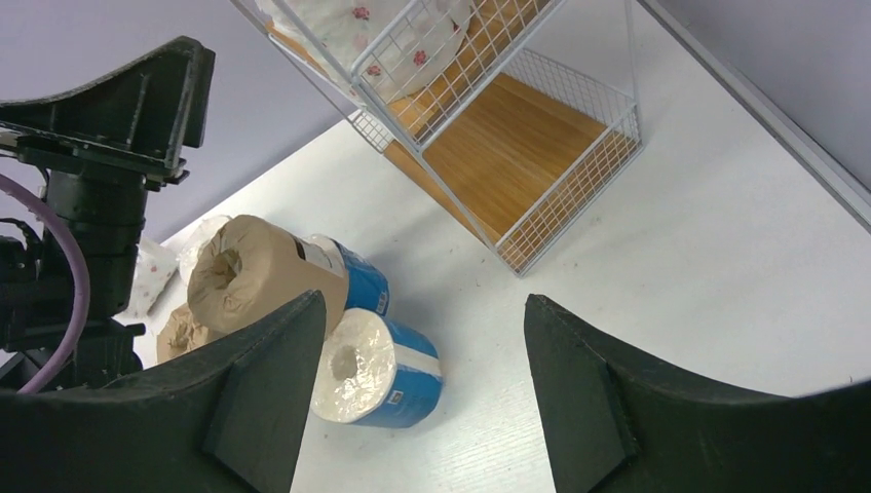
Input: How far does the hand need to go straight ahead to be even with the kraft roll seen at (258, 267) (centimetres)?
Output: 14.3 centimeters along the approach axis.
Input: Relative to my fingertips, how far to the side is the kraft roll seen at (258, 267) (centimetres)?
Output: Roughly 14.2 centimeters left.
